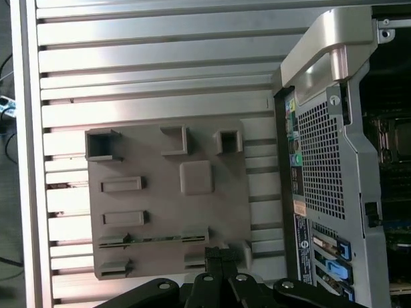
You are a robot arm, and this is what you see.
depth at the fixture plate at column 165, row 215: 36.0 cm.
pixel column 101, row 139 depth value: 35.5 cm.
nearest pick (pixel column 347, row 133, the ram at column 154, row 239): Pixel column 347, row 133.
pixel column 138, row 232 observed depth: 35.8 cm.
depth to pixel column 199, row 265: 34.5 cm.
